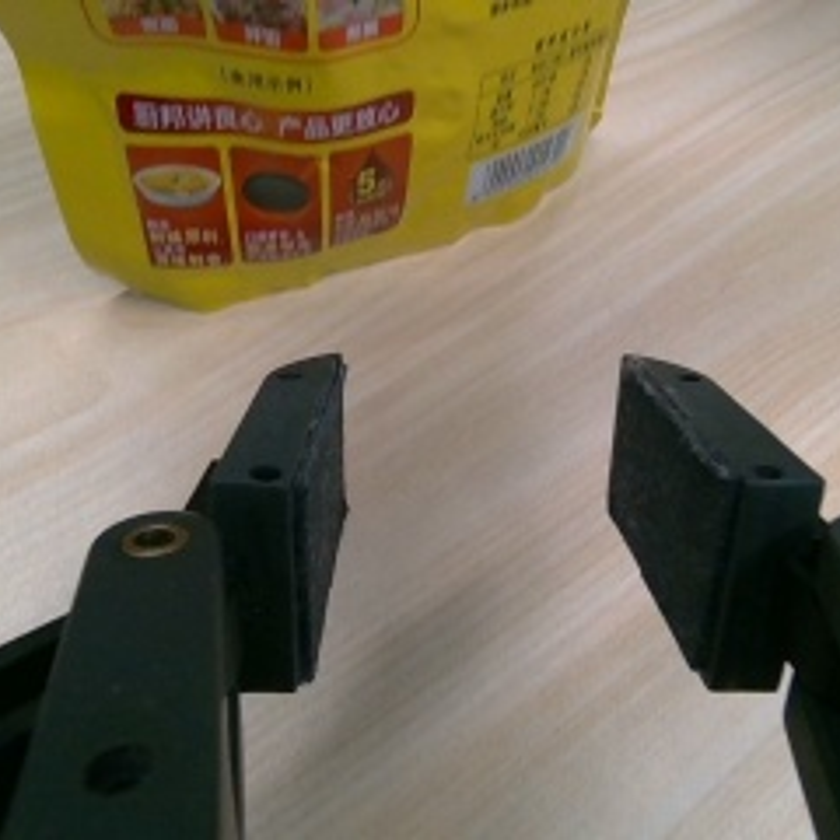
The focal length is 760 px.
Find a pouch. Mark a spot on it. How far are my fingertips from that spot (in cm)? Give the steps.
Where the fingertips would meet: pixel (495, 470), depth ≈ 11.4 cm
Pouch: pixel (299, 141), depth ≈ 13.5 cm
Ahead = object depth − fingertip depth = 13.5 − 11.4 = 2.1 cm
Right of the fingertips ≈ -3.3 cm
Down from the fingertips ≈ -5.7 cm
Straight-line distance = √(ahead² + right² + down²) = √(2.1² + (-3.3)² + (-5.7)²) = 6.9 cm
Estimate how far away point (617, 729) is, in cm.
12.6
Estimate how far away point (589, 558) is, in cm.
14.2
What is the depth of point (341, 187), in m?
0.146
